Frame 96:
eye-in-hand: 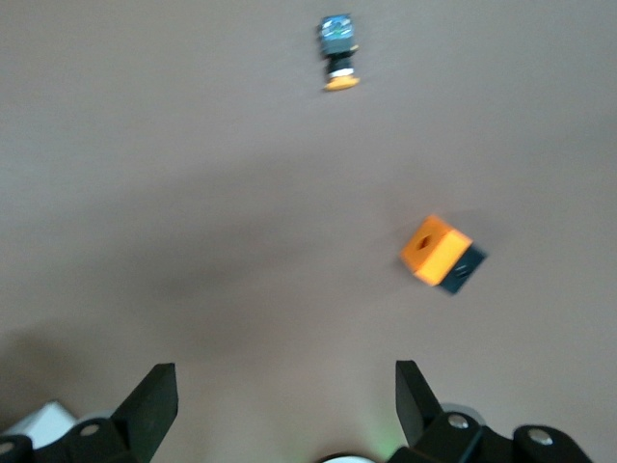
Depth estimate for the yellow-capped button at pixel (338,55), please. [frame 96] 438 mm
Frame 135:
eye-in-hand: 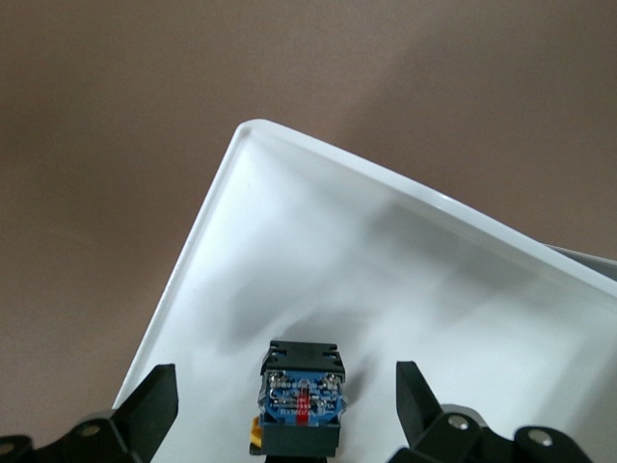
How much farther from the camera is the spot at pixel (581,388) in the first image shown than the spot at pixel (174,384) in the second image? 501 mm
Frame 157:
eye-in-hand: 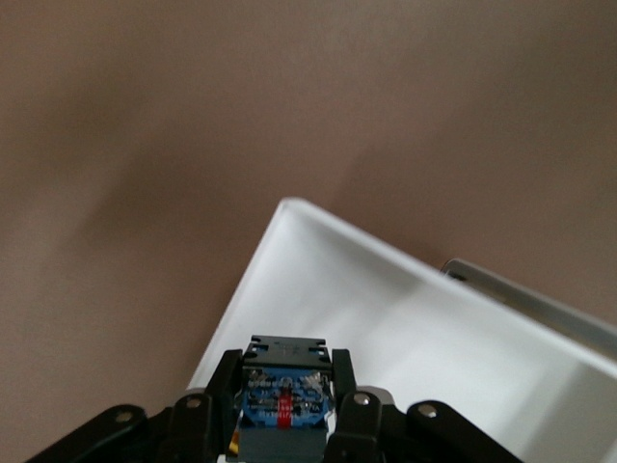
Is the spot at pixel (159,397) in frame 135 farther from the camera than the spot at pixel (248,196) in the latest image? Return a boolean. false
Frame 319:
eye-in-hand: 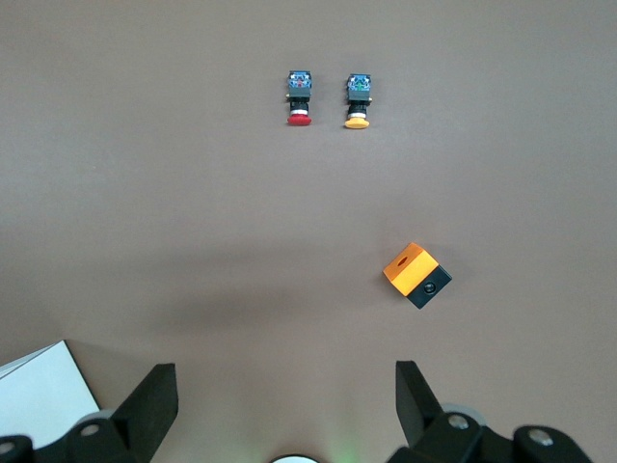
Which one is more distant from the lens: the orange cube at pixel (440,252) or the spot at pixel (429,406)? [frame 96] the orange cube at pixel (440,252)
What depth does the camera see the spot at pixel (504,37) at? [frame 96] 466 mm
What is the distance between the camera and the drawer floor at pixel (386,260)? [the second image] 175 mm
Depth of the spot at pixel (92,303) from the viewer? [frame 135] 320 mm
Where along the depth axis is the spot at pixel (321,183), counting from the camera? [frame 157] 355 mm
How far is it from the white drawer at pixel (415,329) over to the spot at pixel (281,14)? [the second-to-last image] 285 mm
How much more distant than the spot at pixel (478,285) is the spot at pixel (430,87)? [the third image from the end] 132 mm
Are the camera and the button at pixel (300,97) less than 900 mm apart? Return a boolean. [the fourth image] true
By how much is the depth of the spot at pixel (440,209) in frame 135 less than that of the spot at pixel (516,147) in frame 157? 235 mm
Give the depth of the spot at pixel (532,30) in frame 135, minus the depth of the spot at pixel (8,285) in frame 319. -360 mm
